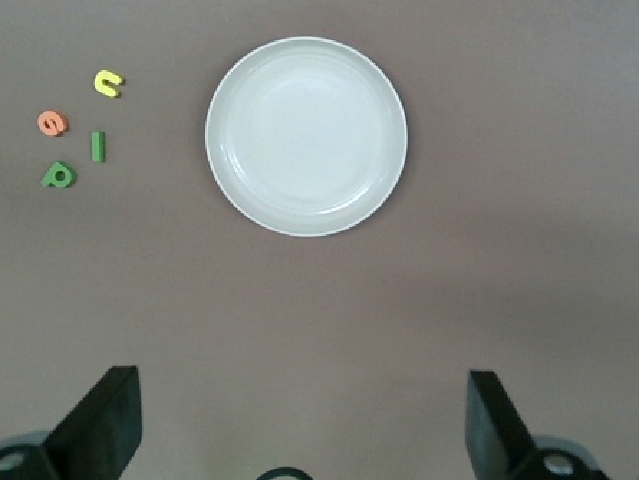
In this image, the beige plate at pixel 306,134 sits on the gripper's left.
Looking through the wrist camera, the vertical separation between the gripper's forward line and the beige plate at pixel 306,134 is 59 millimetres up.
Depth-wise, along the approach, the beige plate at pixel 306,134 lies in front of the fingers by 414 millimetres.
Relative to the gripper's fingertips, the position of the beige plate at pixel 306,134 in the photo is higher.
